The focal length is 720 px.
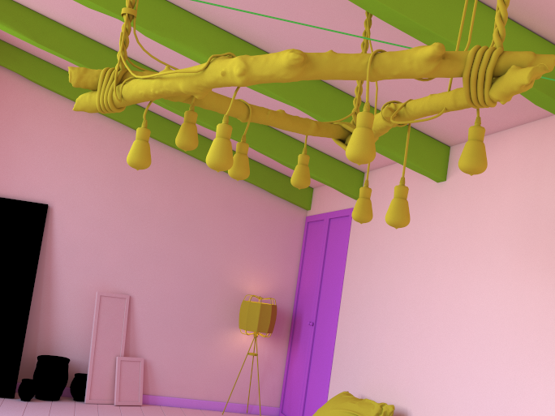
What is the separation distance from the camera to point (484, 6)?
3650mm

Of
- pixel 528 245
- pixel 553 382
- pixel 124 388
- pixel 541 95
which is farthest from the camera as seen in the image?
pixel 124 388

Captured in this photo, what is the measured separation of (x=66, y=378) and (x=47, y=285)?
1.11m

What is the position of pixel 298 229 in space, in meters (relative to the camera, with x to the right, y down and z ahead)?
(0.27, 0.28, 9.26)

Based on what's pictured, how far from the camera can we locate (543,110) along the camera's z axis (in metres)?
4.52

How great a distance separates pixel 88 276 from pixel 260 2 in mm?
4904

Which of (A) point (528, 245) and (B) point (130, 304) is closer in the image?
(A) point (528, 245)

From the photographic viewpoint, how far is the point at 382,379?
6.26 metres

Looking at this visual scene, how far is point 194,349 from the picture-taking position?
8.81 metres

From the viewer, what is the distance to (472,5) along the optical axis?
11.9 feet

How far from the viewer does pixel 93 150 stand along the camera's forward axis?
867 centimetres

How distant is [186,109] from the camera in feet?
23.3

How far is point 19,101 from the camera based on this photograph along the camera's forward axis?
8489 mm

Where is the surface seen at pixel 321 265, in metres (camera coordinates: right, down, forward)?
(0.52, 0.67, 8.37)

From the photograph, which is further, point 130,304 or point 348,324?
point 130,304

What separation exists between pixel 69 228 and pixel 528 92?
614cm

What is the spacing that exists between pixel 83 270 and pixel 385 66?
6762 mm

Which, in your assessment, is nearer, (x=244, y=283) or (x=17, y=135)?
(x=17, y=135)

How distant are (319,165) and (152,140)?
2.46 metres

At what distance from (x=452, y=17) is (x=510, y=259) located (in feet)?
5.94

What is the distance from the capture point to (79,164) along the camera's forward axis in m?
8.61

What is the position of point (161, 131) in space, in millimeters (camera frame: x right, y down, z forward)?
(-1401, -921, 8763)

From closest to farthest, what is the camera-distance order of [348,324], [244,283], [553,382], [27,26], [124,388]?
1. [553,382]
2. [27,26]
3. [348,324]
4. [124,388]
5. [244,283]
